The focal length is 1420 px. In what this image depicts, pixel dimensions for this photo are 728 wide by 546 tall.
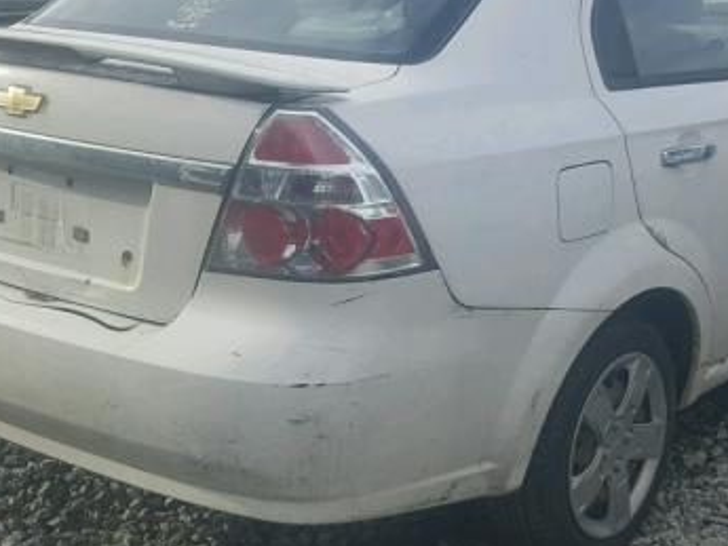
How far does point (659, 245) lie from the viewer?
3362mm

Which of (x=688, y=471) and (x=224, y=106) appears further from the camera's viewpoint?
(x=688, y=471)

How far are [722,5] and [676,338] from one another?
3.16ft

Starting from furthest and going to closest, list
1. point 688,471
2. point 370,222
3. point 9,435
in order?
point 688,471, point 9,435, point 370,222

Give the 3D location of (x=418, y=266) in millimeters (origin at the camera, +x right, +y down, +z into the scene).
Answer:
(109, -13, 2817)

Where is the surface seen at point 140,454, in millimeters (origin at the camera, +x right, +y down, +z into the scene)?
(-456, 370, 2936)

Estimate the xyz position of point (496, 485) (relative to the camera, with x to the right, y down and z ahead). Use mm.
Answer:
(291, 466, 3101)

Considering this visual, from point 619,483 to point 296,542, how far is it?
0.82 meters

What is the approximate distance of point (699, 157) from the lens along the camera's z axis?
11.5ft

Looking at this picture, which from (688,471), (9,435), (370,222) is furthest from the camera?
(688,471)

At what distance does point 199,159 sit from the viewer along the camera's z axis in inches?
112

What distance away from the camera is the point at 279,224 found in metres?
2.78

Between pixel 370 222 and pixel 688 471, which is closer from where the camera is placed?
pixel 370 222

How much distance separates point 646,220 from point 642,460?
66 cm

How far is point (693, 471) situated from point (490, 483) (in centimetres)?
117

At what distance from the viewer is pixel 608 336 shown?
10.8 ft

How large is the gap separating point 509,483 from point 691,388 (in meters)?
0.83

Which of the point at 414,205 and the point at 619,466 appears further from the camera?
the point at 619,466

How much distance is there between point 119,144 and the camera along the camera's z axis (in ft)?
9.70

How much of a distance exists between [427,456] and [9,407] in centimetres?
95

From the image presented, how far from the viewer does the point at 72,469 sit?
156 inches

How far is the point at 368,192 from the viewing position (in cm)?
277

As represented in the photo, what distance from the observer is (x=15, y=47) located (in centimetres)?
322
